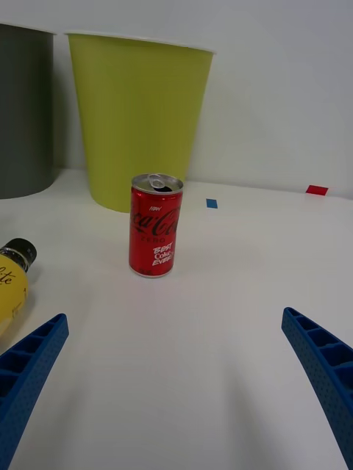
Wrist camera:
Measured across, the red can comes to 1.9in.
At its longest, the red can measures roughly 4.4in.
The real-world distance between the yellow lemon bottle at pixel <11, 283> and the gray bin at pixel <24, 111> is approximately 11.2in.
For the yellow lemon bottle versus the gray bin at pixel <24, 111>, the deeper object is the gray bin.
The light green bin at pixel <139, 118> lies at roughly 14.5in from the camera.
